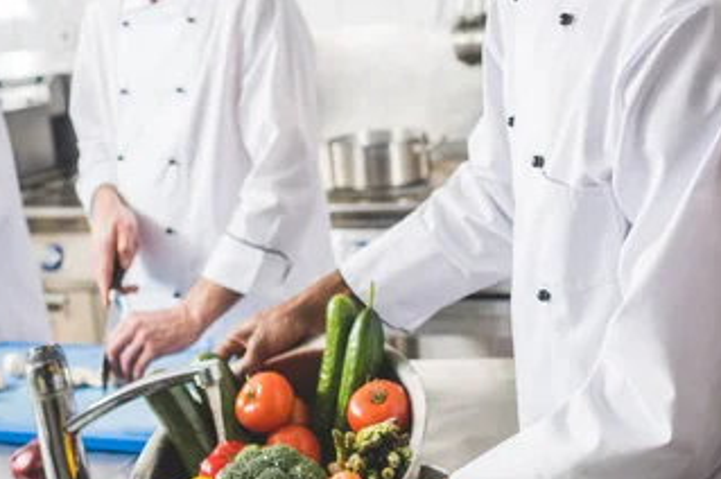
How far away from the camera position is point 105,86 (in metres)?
3.02

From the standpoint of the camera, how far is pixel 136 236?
2732mm

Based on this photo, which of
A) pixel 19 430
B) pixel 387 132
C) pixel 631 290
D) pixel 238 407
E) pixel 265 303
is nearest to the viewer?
pixel 631 290

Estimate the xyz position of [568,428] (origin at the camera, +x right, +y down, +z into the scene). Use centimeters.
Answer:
(20, 18, 121)

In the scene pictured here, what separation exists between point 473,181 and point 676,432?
2.17 feet

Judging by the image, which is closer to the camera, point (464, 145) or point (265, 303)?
point (265, 303)

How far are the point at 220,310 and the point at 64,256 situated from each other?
1.76 meters

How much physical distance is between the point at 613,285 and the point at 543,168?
15 centimetres

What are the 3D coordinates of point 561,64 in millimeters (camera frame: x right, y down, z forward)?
(215, -188, 1327)

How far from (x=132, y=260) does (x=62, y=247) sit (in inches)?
55.5

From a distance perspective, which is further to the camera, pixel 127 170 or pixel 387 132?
pixel 387 132

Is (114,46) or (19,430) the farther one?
(114,46)

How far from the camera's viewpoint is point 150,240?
9.19ft

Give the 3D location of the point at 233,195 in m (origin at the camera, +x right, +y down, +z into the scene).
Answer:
(-0.28, -0.10, 2.74)

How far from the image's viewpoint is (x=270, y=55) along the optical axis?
2615mm

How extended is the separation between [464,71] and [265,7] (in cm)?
183

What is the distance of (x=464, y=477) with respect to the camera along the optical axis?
1255 mm

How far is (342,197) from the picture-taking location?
12.6ft

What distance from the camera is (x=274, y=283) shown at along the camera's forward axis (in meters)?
2.55

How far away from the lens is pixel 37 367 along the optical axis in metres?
1.53

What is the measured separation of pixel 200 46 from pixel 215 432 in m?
1.34

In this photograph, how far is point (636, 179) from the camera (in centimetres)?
123

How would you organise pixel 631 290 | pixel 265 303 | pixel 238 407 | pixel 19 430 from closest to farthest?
1. pixel 631 290
2. pixel 238 407
3. pixel 19 430
4. pixel 265 303
